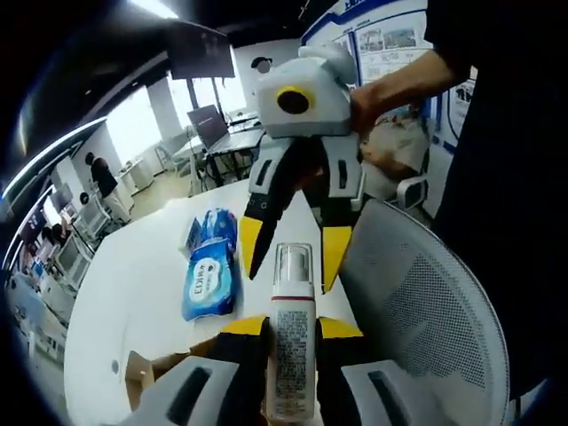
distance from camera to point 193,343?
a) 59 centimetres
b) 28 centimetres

b

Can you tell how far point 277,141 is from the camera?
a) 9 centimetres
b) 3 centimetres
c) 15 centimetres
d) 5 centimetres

c

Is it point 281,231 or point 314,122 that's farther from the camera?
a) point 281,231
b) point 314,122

a

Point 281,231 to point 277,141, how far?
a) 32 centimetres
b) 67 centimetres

a

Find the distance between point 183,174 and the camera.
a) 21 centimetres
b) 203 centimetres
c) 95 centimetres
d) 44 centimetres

b

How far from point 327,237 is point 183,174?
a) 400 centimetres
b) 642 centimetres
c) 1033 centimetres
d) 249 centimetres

d

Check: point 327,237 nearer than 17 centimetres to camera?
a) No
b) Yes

b

